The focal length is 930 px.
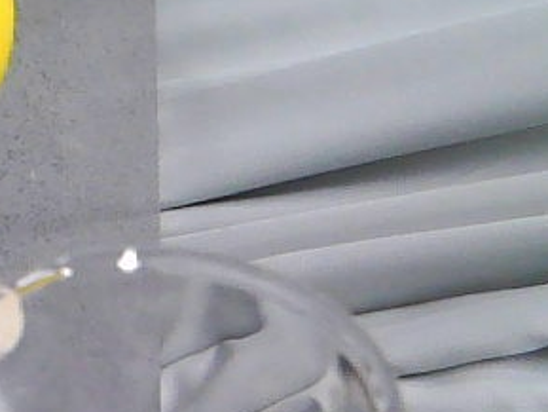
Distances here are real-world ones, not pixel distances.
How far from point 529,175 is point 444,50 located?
0.11 meters

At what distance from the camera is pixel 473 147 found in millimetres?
669

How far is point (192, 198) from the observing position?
2.277 ft

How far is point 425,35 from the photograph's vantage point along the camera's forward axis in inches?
26.55

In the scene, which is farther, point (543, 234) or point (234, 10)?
point (234, 10)

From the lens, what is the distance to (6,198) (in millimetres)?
461

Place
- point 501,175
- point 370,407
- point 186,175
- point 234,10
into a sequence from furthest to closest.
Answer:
point 234,10, point 186,175, point 501,175, point 370,407

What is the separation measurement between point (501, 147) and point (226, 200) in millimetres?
195

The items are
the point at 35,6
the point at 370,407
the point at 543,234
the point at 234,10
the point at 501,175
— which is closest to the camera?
the point at 370,407

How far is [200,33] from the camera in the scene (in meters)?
0.74

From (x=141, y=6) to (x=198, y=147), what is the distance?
118 mm

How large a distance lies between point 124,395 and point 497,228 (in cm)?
50.1

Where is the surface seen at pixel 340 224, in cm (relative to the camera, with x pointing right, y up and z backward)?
(4.4, -1.3, -64.0)

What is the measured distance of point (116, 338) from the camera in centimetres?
12.2

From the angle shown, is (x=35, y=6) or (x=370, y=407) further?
(x=35, y=6)

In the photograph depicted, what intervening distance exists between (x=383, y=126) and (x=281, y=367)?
54.1 cm

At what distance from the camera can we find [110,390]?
123 millimetres

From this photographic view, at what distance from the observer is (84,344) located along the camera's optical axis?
11.7cm

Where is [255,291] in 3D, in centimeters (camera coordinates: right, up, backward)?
(-0.3, -1.2, -13.3)

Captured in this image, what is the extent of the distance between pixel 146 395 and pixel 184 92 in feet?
1.98

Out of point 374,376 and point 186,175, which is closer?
point 374,376

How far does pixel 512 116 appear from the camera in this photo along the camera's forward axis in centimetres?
65.2

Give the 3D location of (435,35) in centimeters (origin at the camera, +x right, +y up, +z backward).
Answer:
(11.0, 11.8, -67.2)
